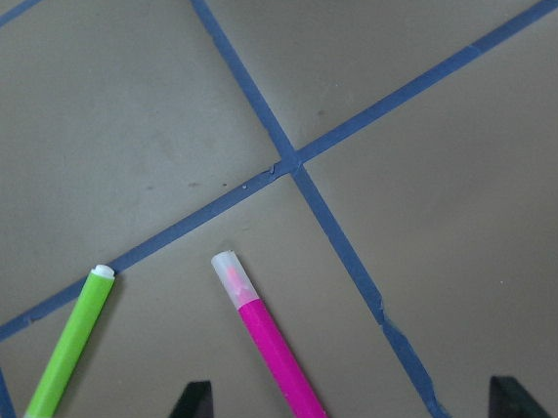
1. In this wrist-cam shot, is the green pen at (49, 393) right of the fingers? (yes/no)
No
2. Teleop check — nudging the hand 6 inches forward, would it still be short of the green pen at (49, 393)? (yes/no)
No
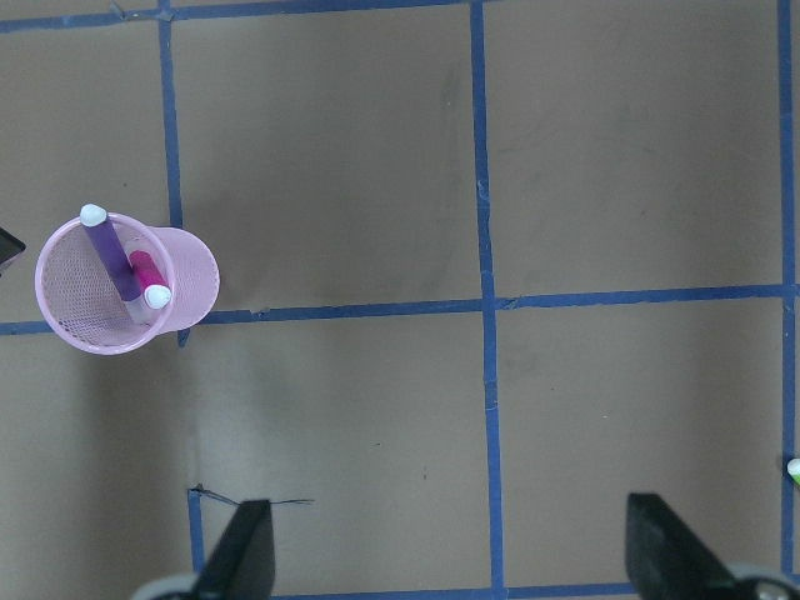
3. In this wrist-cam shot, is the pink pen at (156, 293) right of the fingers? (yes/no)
No
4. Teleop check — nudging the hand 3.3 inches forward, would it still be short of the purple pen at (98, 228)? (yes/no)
Yes
